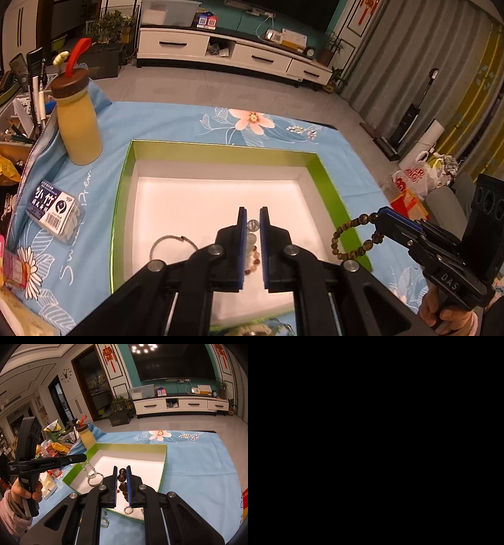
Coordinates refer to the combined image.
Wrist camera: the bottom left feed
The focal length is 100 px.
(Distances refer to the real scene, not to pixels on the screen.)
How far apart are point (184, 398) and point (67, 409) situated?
4006mm

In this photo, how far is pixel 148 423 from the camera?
1.594 metres

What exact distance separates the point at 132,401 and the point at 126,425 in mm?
534

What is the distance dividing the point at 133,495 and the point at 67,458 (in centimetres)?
14.7

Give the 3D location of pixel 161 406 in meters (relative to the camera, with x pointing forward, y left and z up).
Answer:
(1.517, -0.692, 0.677)

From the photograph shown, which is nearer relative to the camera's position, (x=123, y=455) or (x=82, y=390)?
(x=123, y=455)

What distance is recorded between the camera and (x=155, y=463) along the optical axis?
11.61 inches

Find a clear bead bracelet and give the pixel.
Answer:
(89,471)

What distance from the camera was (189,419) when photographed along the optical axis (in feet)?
4.247

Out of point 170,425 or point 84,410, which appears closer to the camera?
point 170,425

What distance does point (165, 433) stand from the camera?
0.415 meters

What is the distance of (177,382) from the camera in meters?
1.335

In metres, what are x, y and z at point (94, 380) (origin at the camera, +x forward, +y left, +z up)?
(3.346, 1.234, 2.797)

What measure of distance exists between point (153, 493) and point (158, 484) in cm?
19.1

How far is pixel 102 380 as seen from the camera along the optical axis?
3284mm

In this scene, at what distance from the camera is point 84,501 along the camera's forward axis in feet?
0.220

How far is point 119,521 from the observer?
0.176 meters

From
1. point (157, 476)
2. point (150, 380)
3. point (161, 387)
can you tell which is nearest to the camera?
point (157, 476)
